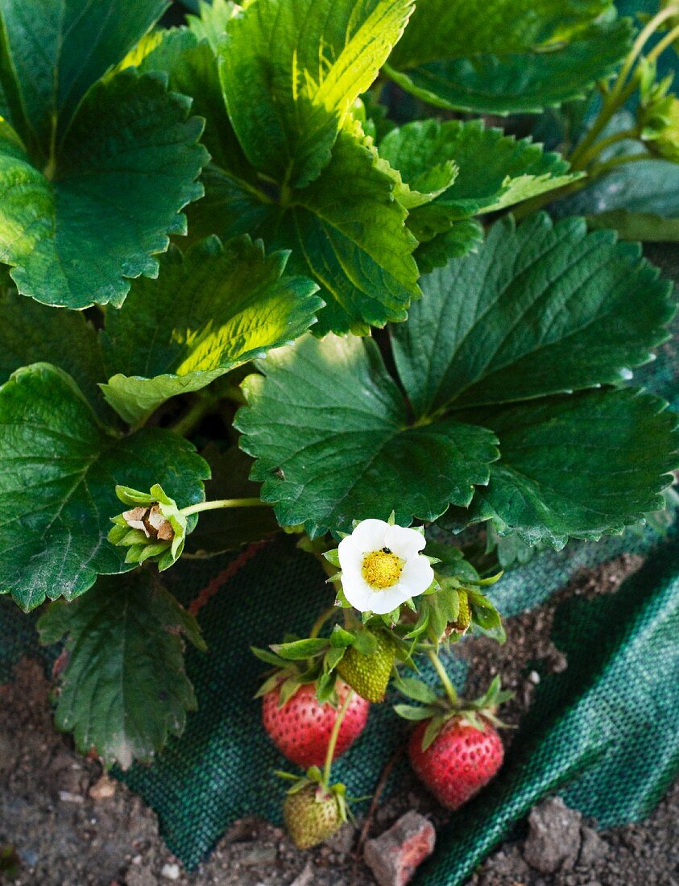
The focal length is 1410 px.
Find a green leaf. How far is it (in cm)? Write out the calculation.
Pixel: (307, 214)
Opposite edges: (147, 58), (407, 304)
Span in the image = sqrt((407 - 147)**2 + (304 - 58)**2) = 358 px
Real span ~ 10.3 cm
Depth = focal length * real span / span in the image = 1410 * 10.3 / 358 = 40.6 cm
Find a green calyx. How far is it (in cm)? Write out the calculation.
Pixel: (450, 708)
Opposite edges: (394, 707), (508, 700)
Span in the image = sqrt((508 - 394)**2 + (707 - 700)**2) = 114 px
Real span ~ 3.5 cm
Depth = focal length * real span / span in the image = 1410 * 3.5 / 114 = 43.3 cm
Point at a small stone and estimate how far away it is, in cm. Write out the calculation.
Pixel: (552, 836)
Opposite edges: (548, 873), (558, 797)
Span in the image = sqrt((558 - 548)**2 + (873 - 797)**2) = 77 px
Real span ~ 2.3 cm
Depth = focal length * real span / span in the image = 1410 * 2.3 / 77 = 42.1 cm
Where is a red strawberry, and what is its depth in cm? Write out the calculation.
Pixel: (312, 724)
Opposite edges: (264, 726), (366, 720)
Span in the image = sqrt((366 - 264)**2 + (726 - 720)**2) = 102 px
Real span ~ 3.0 cm
Depth = focal length * real span / span in the image = 1410 * 3.0 / 102 = 41.5 cm
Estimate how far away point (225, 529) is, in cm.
42.2
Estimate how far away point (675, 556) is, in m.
0.462
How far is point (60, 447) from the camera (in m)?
0.398
